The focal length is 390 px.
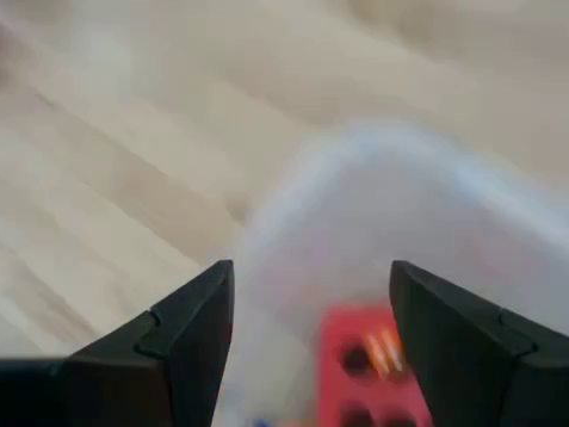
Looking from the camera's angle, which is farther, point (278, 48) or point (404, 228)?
point (278, 48)

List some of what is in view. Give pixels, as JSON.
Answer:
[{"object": "red die", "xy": [370, 361]}]

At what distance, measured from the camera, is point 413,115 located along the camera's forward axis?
29.0cm

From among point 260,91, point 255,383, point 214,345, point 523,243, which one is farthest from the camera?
point 260,91

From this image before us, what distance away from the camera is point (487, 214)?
0.865ft

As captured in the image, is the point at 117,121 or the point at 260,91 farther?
the point at 117,121

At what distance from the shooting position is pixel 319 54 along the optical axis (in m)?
0.320

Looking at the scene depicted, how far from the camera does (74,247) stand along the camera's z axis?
0.344m

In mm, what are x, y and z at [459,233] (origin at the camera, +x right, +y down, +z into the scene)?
(120, 13, 266)

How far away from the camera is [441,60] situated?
0.293 m

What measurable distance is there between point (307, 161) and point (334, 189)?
0.103ft

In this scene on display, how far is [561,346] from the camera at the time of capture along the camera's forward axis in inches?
2.44

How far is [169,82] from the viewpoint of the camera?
353mm

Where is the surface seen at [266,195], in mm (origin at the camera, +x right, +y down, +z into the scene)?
(-14, -15, 307)

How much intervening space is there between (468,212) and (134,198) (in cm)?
26.8

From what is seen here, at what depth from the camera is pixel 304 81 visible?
318mm

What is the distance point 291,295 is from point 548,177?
0.193m

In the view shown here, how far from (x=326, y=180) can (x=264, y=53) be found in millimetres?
129
